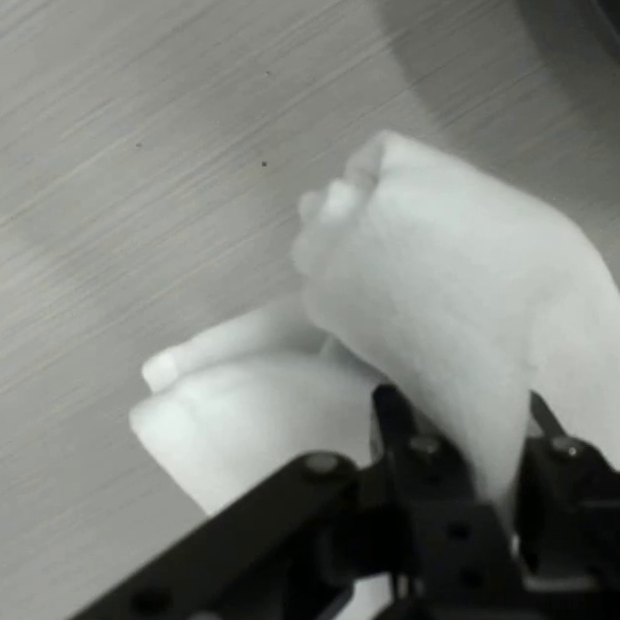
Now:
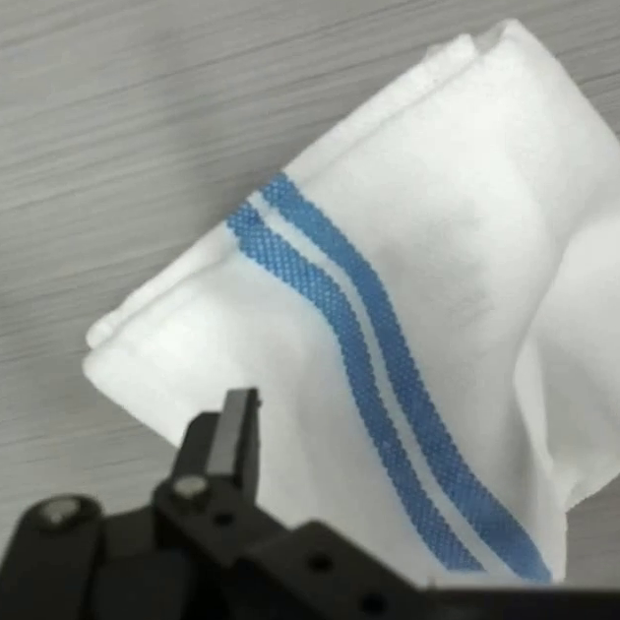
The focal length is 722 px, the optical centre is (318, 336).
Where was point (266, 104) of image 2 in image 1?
out of view
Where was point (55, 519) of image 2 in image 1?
on the gripper
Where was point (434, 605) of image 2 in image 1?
on the gripper
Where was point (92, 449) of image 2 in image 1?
out of view
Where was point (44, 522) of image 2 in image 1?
on the gripper
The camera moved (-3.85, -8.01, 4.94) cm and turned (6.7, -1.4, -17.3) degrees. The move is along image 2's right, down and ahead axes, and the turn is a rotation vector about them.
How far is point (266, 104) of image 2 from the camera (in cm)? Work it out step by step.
Same point in image 1: out of view, so can't triangulate
Depth ≈ 20.2 cm
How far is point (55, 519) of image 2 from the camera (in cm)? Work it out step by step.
Same point in image 1: it moves with the camera, so can't triangulate
Depth ≈ 10.1 cm
